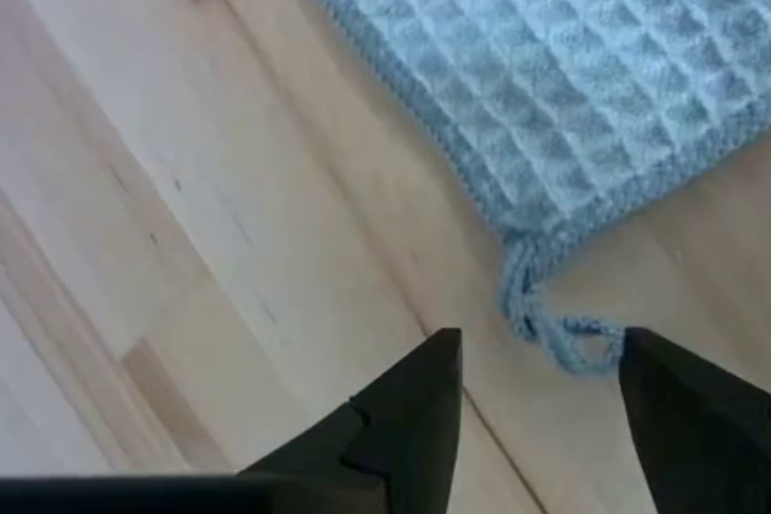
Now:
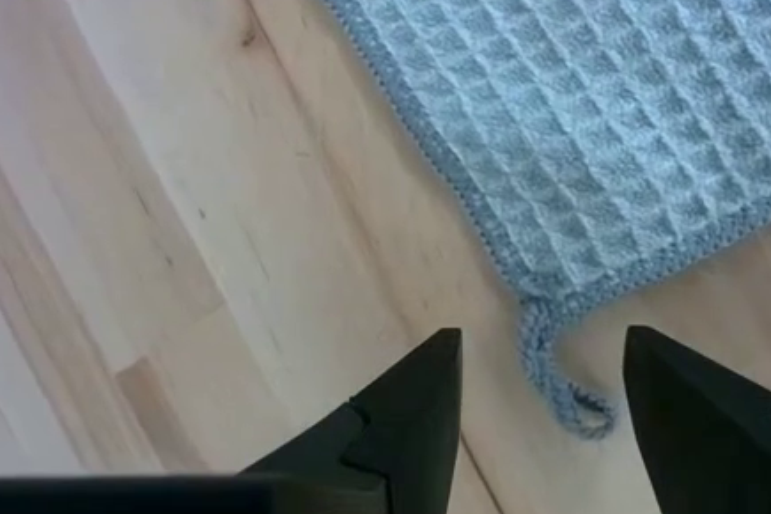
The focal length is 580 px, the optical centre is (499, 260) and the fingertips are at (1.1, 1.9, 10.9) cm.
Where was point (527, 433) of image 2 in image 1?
[527, 382]
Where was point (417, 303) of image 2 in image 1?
[405, 256]
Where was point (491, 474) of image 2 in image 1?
[499, 427]
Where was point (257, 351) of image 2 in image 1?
[252, 324]
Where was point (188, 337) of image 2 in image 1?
[183, 315]
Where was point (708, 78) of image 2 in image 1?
out of view
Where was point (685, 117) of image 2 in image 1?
[673, 9]
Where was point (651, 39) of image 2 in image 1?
out of view
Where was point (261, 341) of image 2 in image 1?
[254, 312]
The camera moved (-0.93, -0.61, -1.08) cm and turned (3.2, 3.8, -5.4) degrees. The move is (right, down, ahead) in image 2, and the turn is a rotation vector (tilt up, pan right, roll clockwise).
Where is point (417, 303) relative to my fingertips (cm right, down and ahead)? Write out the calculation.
Match in image 1: (405, 256)
Lens distortion: small
Without the rotation = (405, 256) rotated by (-3.2, -3.8, 5.4) degrees = (364, 278)
Shift in x = 364 - 417 = -53 px
Pixels from centre = 364 - 499 = -135 px
Depth = (focal length · move right - pixels from centre · move ahead) / shift = (580 · (-0.93) - (-135) · (-1.08)) / (-53) = (-539.4 - 145.8) / (-53) = -685.2 / (-53) = 12.9 cm
Right of the camera = (x - centre x) · depth / focal length = (417 - 499) · 12.9 / 580 = -1.8 cm
Down from the camera = (y - centre y) · depth / focal length = (303 - 260) · 12.9 / 580 = 1.0 cm
From the fingertips = (right, down, depth) - fingertips = (-1.8, 1.0, 12.9) - (1.1, 1.9, 10.9) = (-2.9, -0.9, 2.0) cm
Between the fingers? no
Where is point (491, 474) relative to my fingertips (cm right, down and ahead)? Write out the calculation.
Match in image 1: (499, 427)
Lens distortion: small
Without the rotation = (499, 427) rotated by (-3.2, -3.8, 5.4) degrees = (443, 461)
Shift in x = 443 - 491 = -48 px
Pixels from centre = 443 - 499 = -56 px
Depth = (focal length · move right - pixels from centre · move ahead) / shift = (580 · (-0.93) - (-56) · (-1.08)) / (-48) = (-539.4 - 60.48) / (-48) = -599.88 / (-48) = 12.5 cm
Right of the camera = (x - centre x) · depth / focal length = (491 - 499) · 12.5 / 580 = -0.2 cm
Down from the camera = (y - centre y) · depth / focal length = (474 - 260) · 12.5 / 580 = 4.6 cm
From the fingertips = (right, down, depth) - fingertips = (-0.2, 4.6, 12.5) - (1.1, 1.9, 10.9) = (-1.3, 2.7, 1.6) cm
Between the fingers? no
